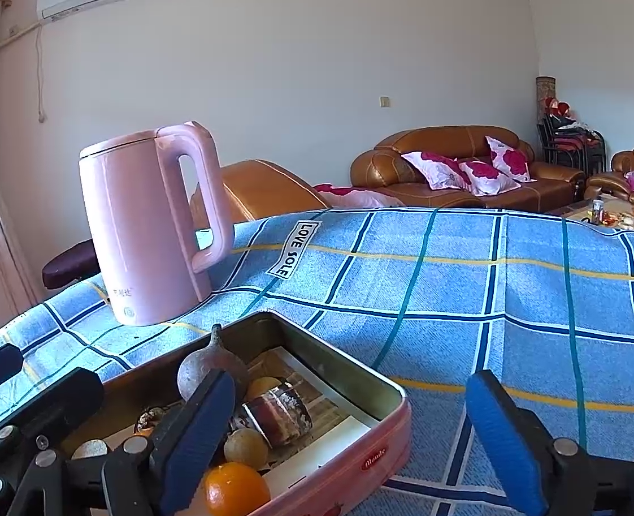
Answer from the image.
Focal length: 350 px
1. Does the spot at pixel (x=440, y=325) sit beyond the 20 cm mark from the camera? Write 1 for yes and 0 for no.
1
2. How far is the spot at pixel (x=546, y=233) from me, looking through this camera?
around 31.0 cm
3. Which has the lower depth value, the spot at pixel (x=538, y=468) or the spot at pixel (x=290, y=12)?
the spot at pixel (x=538, y=468)
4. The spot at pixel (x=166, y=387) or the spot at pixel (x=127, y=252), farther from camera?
the spot at pixel (x=127, y=252)
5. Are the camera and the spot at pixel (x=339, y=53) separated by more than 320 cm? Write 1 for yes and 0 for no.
0
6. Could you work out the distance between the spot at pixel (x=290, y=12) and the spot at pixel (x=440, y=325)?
around 258.7 cm
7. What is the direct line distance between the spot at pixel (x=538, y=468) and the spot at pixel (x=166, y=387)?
around 24.2 cm
